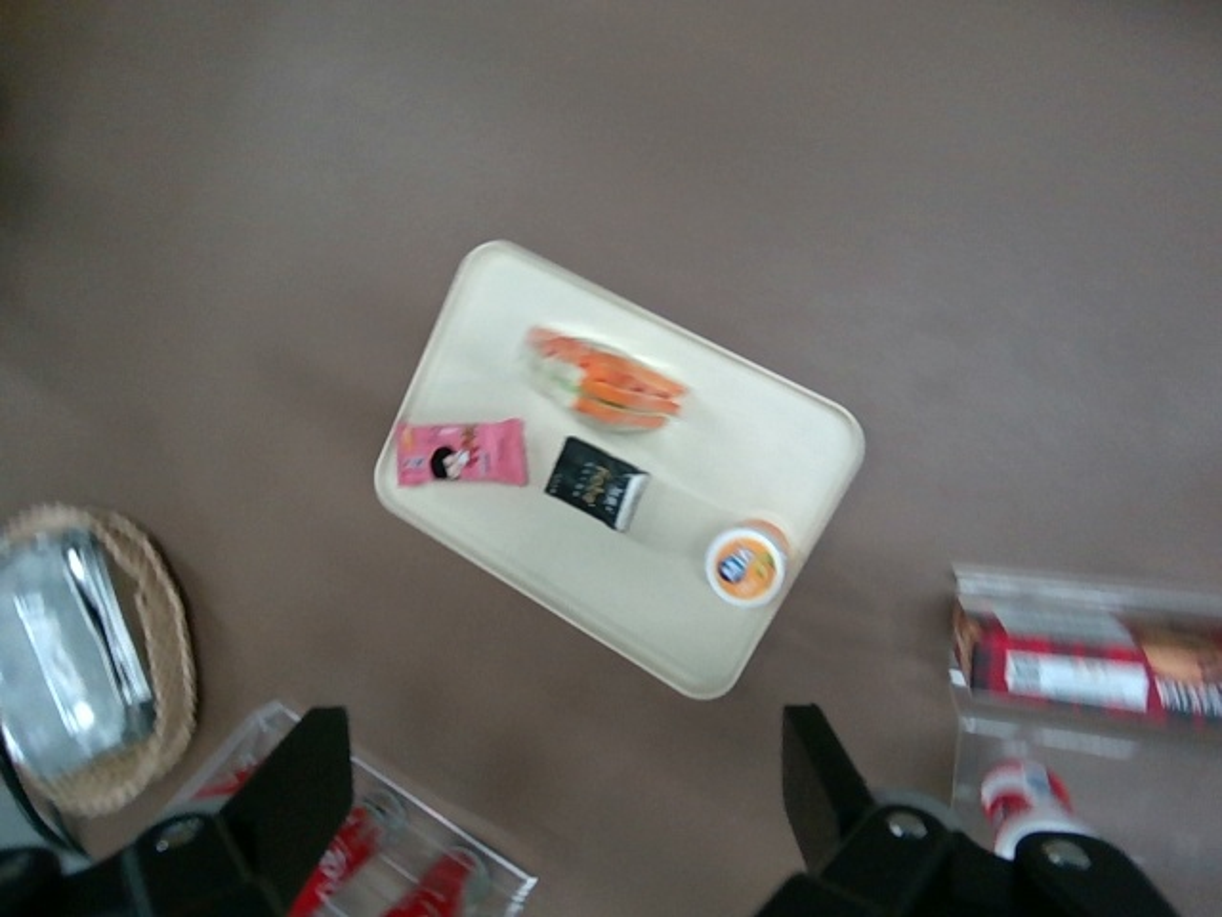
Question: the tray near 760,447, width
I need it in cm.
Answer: 26.8 cm.

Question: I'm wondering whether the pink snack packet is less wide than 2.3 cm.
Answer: No.

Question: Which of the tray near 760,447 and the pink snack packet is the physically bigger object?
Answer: The tray.

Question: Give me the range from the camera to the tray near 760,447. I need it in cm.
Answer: 59.3 cm.

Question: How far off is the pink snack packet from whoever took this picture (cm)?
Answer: 63.7 cm.

